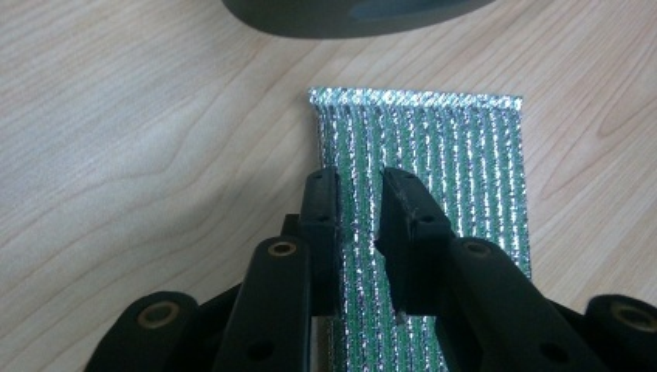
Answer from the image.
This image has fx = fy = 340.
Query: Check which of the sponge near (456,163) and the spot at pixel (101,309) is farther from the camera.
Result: sponge near (456,163)
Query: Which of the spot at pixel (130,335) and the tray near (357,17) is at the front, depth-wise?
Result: spot at pixel (130,335)
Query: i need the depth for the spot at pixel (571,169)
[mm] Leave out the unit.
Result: 165
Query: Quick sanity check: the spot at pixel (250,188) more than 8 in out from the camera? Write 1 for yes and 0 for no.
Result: 0
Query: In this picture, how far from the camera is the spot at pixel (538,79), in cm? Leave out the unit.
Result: 16.5
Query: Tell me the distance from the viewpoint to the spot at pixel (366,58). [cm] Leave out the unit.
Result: 14.7
